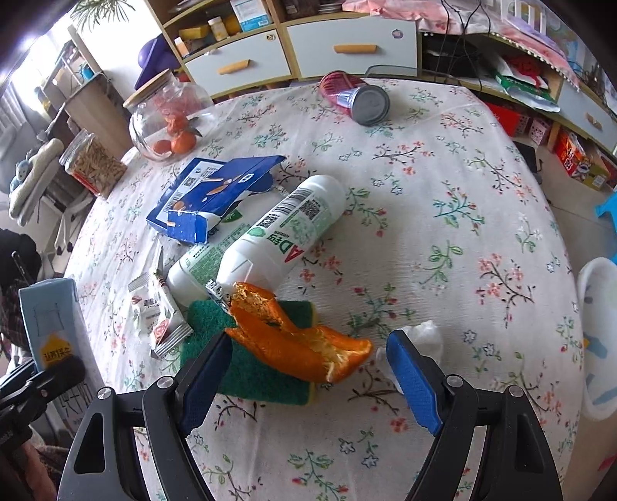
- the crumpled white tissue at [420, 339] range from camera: 12 cm
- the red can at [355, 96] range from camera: 19 cm
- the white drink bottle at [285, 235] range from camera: 13 cm
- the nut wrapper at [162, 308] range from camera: 16 cm
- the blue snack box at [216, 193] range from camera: 16 cm
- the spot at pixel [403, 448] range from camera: 11 cm
